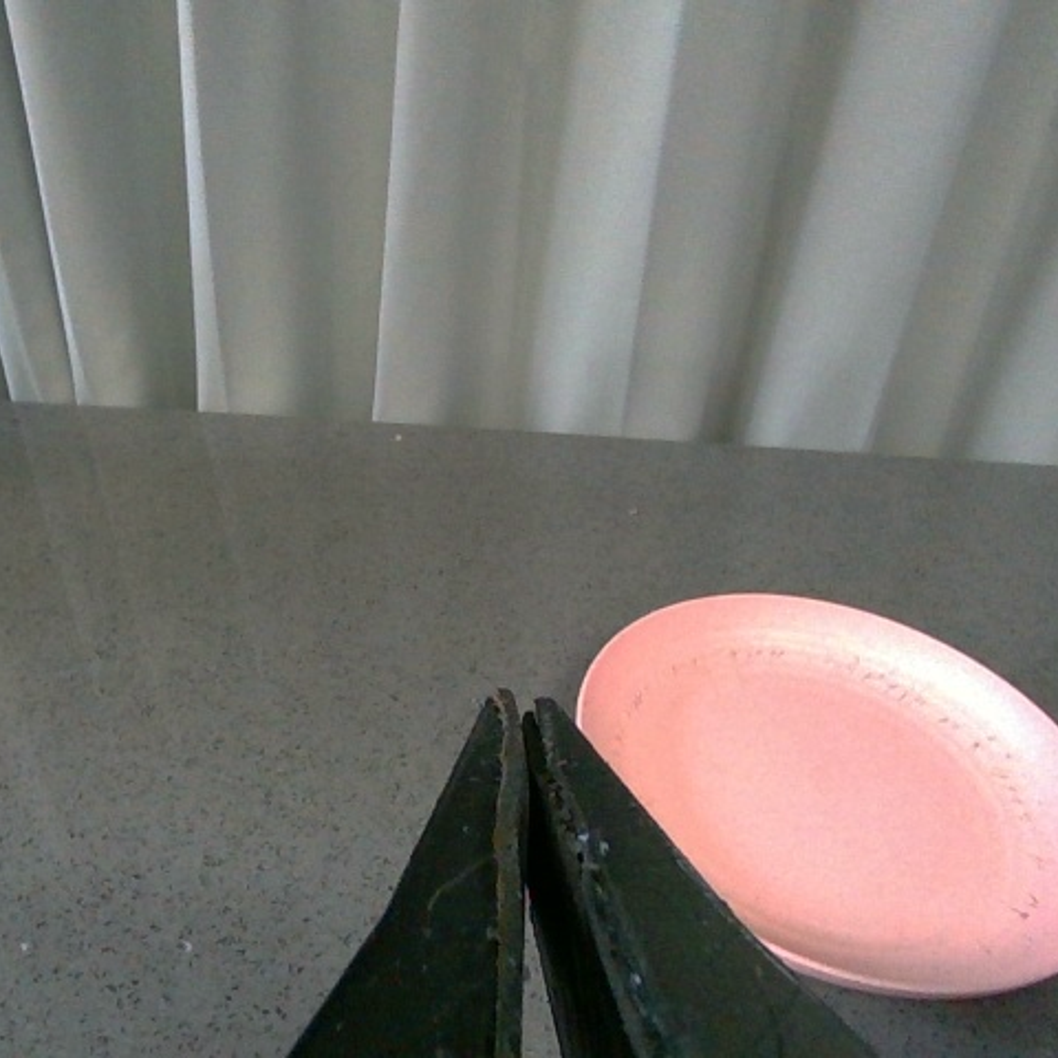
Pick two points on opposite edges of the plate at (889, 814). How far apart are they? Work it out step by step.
Actual size ≈ 22.2 cm
Edge pixels: (699, 600), (1039, 978)
Size in the image = √((1039 - 699)² + (978 - 600)²) = 508 px
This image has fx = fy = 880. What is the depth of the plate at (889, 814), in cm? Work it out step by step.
Depth = focal length · actual size / size in the image = 880 · 22.2 / 508 = 38.5 cm
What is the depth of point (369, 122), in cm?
63.0
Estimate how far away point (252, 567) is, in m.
0.558
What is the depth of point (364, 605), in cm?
52.5
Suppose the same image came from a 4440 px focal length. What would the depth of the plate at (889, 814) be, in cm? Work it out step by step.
Depth = focal length · actual size / size in the image = 4440 · 22.2 / 508 = 194.0 cm
